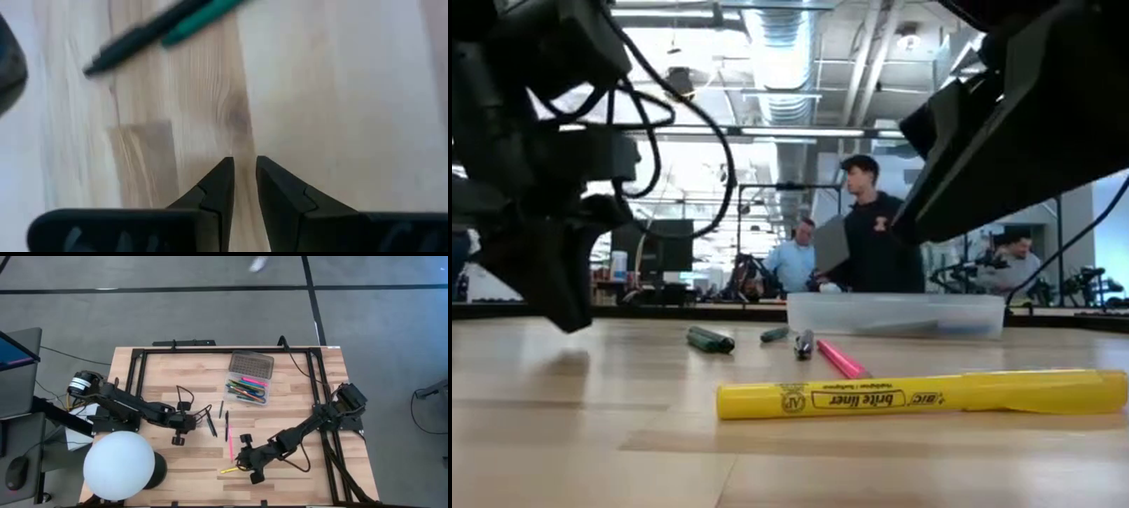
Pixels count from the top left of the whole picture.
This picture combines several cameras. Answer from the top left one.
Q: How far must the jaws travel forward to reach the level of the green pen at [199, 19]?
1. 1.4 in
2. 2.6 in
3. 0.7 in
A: 1
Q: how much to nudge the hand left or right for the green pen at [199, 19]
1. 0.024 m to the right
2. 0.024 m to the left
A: 2
